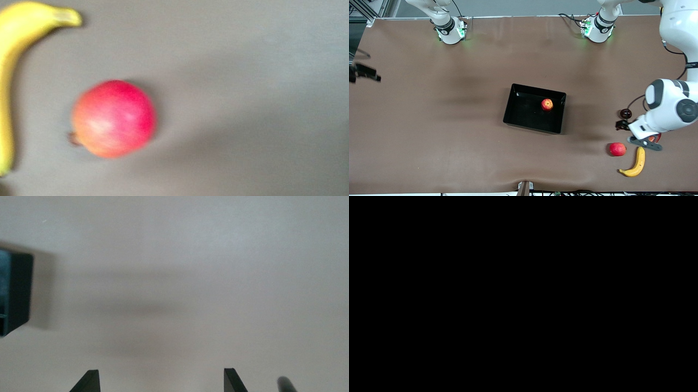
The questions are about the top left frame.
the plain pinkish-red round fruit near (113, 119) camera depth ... 9.8 inches
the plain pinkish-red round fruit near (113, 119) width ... 3.2 inches
